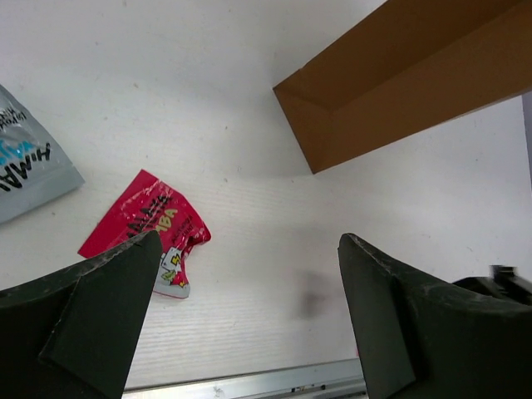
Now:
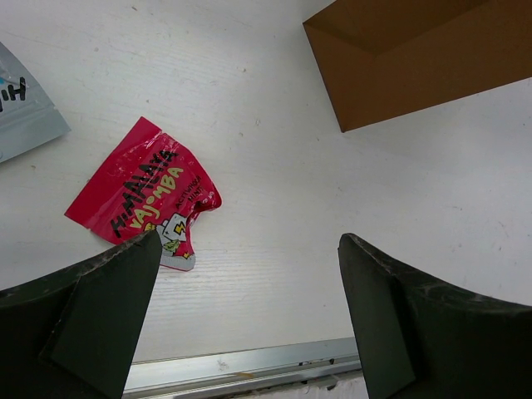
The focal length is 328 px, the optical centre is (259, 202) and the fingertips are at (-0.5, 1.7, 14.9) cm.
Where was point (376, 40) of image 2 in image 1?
[331, 99]
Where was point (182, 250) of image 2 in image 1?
[178, 280]
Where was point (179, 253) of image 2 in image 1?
[175, 282]
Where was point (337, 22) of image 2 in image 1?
[299, 87]
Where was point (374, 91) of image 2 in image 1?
[334, 139]
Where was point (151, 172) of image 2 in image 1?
[150, 214]
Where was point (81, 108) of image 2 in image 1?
[92, 165]
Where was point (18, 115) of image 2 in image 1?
[44, 172]
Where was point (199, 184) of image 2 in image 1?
[191, 222]
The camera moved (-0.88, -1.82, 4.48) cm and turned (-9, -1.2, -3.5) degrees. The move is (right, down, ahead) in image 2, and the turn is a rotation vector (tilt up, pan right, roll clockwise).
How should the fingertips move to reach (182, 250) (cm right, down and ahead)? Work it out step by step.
Same point in image 1: (178, 280)
Lens distortion: small
With the camera's turn undone = (178, 280) rotated by (9, 1.2, 3.5) degrees = (184, 222)
Parallax in y = 222 − 250 = -28 px
Pixels from centre = 222 − 202 = 20 px
Depth = (focal length × move down − pixels from centre × move ahead) ÷ parallax = (328 × (-1.82) − 20 × 4.48) ÷ (-28) = (-596.96 − 89.6) ÷ (-28) = -686.56 ÷ (-28) = 24.5 cm
Right of the camera = (x − centre x) × depth ÷ focal length = (182 − 259) × 24.5 ÷ 328 = -5.8 cm
Down from the camera = (y − centre y) × depth ÷ focal length = (250 − 202) × 24.5 ÷ 328 = 3.6 cm
From the fingertips = (right, down, depth) − fingertips = (-5.8, 3.6, 24.5) − (-0.5, 1.7, 14.9) = (-5.3, 1.9, 9.6) cm
Between the fingers? no
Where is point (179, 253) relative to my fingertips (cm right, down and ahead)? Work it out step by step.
Same point in image 1: (175, 282)
Lens distortion: small
With the camera's turn undone = (175, 282) rotated by (9, 1.2, 3.5) degrees = (181, 224)
Parallax in y = 224 − 253 = -29 px
Pixels from centre = 224 − 202 = 22 px
Depth = (focal length × move down − pixels from centre × move ahead) ÷ parallax = (328 × (-1.82) − 22 × 4.48) ÷ (-29) = (-596.96 − 98.56) ÷ (-29) = -695.52 ÷ (-29) = 24.0 cm
Right of the camera = (x − centre x) × depth ÷ focal length = (179 − 259) × 24.0 ÷ 328 = -5.9 cm
Down from the camera = (y − centre y) × depth ÷ focal length = (253 − 202) × 24.0 ÷ 328 = 3.7 cm
From the fingertips = (right, down, depth) − fingertips = (-5.9, 3.7, 24.0) − (-0.5, 1.7, 14.9) = (-5.4, 2.0, 9.1) cm
Between the fingers? no
